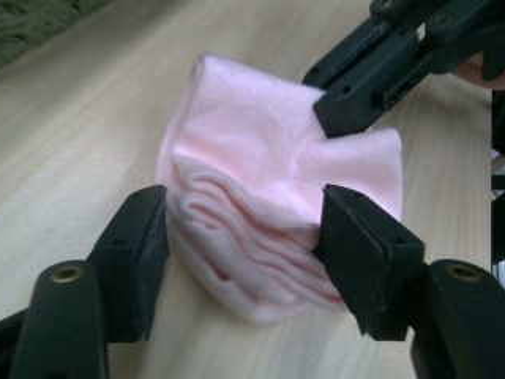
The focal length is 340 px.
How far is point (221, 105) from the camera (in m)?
0.11
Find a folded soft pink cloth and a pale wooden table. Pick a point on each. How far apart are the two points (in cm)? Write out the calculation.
Folded soft pink cloth: pixel (272, 196), depth ≈ 9.8 cm
Pale wooden table: pixel (19, 158), depth ≈ 11.5 cm
Gap across the image ≈ 8.3 cm
Depth gap = 11.5 - 9.8 = 1.7 cm
Straight-line distance = sqrt(gap across the image^2 + depth gap^2) = sqrt(8.3^2 + 1.7^2) = 8.5 cm
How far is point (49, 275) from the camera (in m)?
0.06
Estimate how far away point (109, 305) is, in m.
0.07
